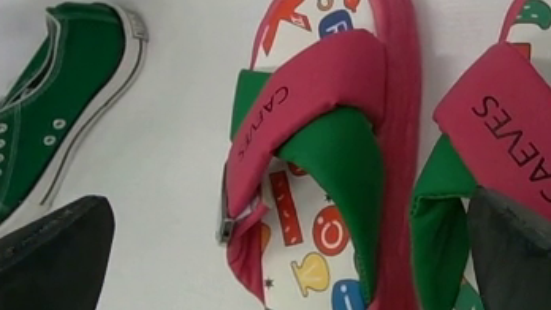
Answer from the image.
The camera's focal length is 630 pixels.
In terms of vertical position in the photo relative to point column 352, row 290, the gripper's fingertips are further up.
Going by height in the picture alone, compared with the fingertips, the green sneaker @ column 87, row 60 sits higher.
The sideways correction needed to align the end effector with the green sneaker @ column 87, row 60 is 6 inches left.
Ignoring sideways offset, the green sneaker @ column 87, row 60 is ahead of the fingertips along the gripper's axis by 10 inches.
